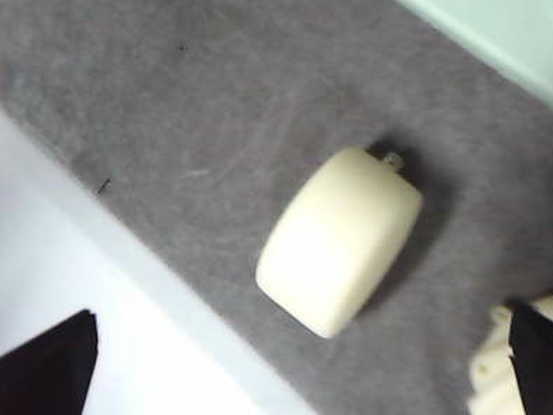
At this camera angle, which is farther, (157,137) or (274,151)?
(157,137)

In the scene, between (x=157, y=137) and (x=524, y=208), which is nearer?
(x=524, y=208)

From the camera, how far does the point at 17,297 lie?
317 mm

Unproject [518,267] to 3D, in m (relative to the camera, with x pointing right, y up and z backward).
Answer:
(0.083, -0.021, -0.217)

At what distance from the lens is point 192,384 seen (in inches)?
10.89

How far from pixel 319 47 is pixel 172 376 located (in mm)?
153

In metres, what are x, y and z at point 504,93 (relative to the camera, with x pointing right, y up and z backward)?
(0.079, 0.039, -0.215)

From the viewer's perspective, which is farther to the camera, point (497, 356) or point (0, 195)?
point (0, 195)

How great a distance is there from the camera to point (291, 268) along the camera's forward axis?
0.676ft

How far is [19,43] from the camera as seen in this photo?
1.011 feet

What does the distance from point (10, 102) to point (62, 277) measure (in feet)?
0.291

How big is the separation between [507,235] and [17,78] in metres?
0.235

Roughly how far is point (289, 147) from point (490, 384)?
0.369 feet

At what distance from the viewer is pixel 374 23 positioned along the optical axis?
233 millimetres

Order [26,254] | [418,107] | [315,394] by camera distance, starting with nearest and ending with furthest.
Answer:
[418,107] → [315,394] → [26,254]

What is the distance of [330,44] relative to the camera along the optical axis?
9.49 inches

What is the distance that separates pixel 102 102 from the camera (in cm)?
28.9

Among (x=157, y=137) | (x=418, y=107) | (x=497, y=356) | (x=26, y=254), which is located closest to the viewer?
(x=497, y=356)

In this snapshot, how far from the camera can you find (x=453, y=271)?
226mm

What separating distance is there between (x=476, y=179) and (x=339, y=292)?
6.6 cm

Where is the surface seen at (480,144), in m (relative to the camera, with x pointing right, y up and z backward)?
(0.071, 0.022, -0.220)

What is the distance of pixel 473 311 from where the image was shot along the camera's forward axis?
0.224 metres

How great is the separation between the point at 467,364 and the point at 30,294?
205mm
